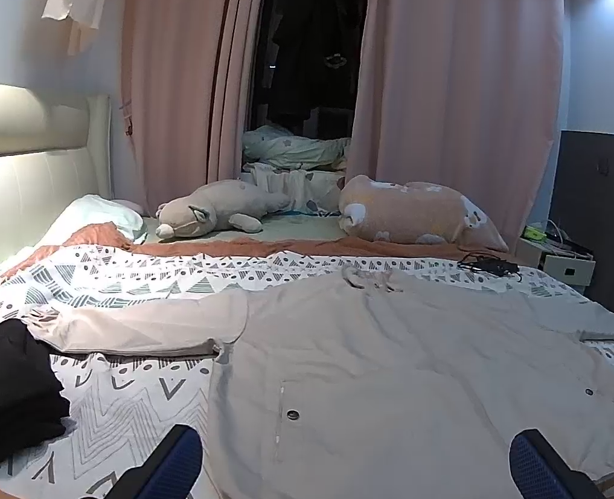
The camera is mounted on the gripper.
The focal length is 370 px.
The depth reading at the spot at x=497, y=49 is 1.66 metres.
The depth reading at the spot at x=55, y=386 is 0.33 metres.
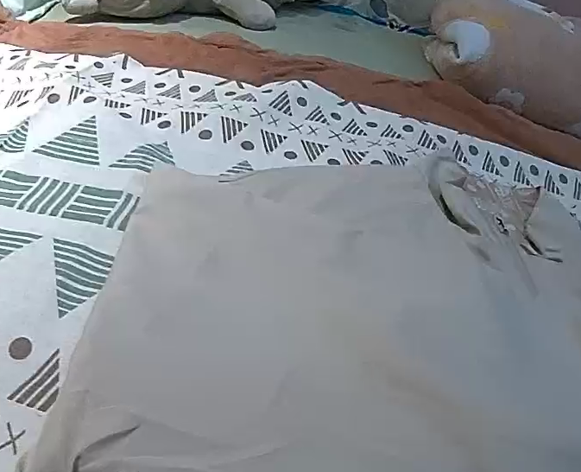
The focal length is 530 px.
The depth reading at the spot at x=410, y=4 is 1.35 metres.
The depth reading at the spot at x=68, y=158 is 0.44 metres.
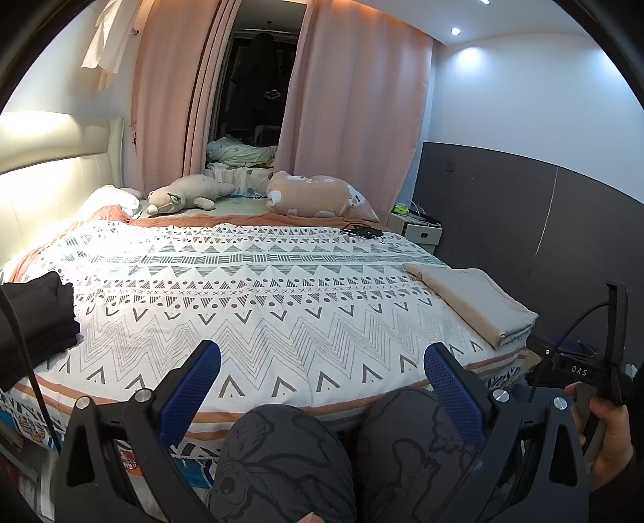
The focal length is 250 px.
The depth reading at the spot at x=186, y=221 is 1.02 metres.
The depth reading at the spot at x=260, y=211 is 1.33 metres.
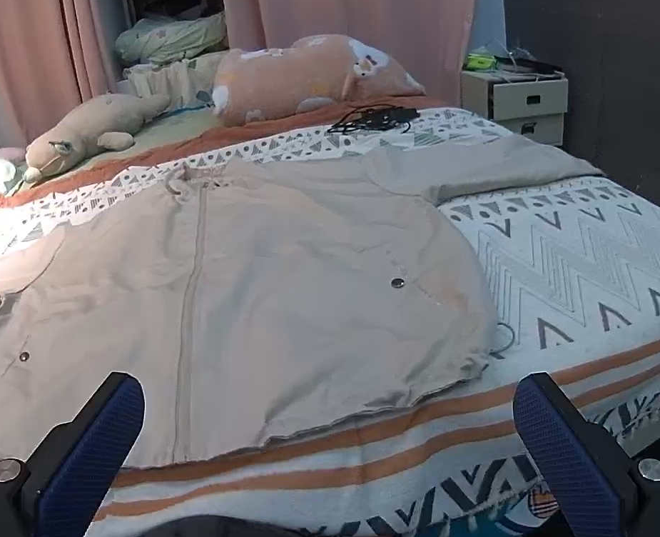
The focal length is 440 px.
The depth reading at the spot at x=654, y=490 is 0.06 metres.
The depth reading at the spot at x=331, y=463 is 0.33 metres.
